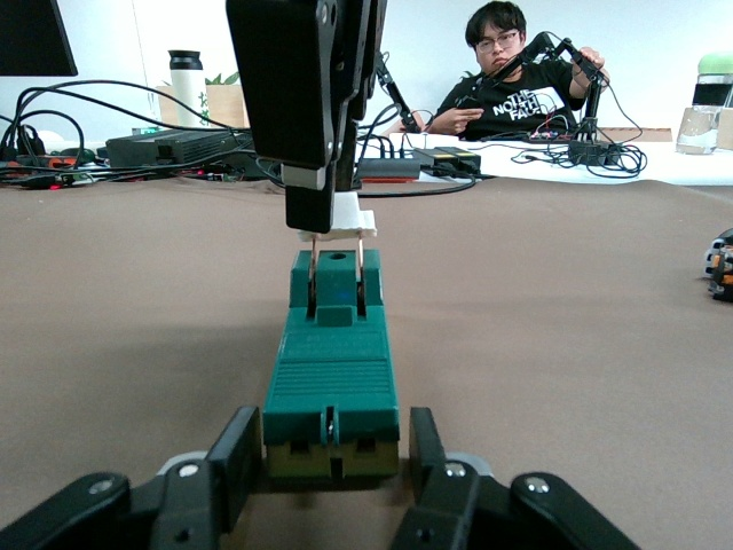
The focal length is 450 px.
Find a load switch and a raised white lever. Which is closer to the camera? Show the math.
Load switch: pixel (332, 368), depth ~ 15.9 cm
Raised white lever: pixel (344, 214), depth ~ 21.9 cm
Comparison: 15.9 < 21.9
Closer: load switch
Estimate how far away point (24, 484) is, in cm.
14.9
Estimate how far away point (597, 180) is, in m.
0.685
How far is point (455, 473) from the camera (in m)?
0.112
